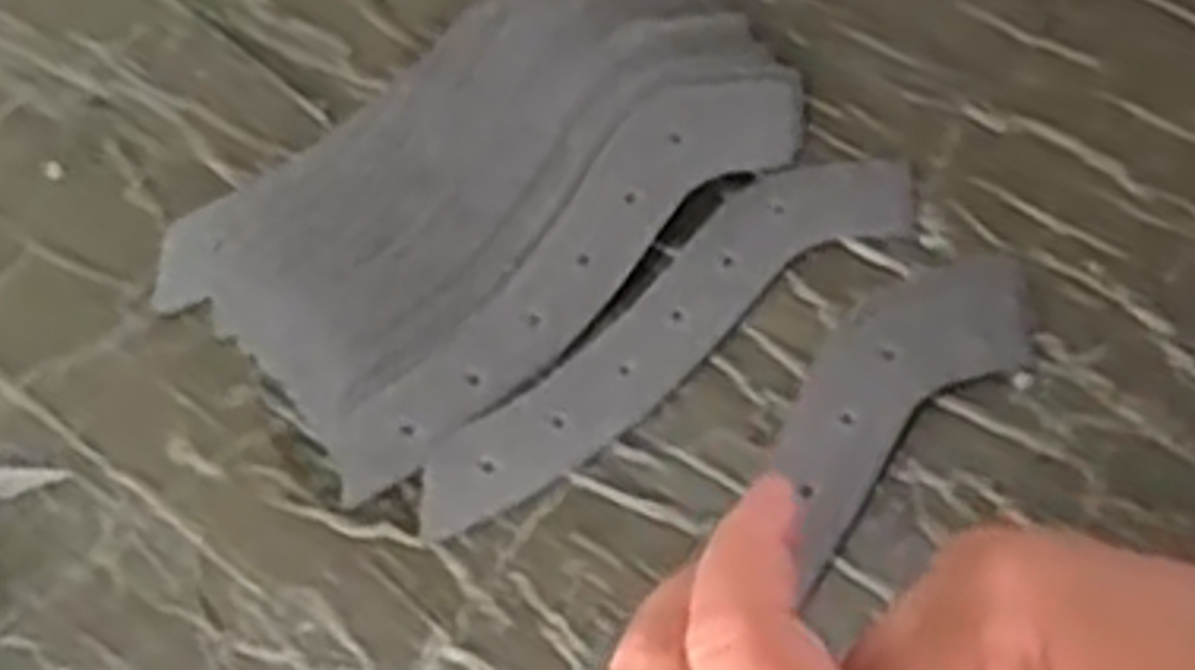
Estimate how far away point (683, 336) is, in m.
0.493
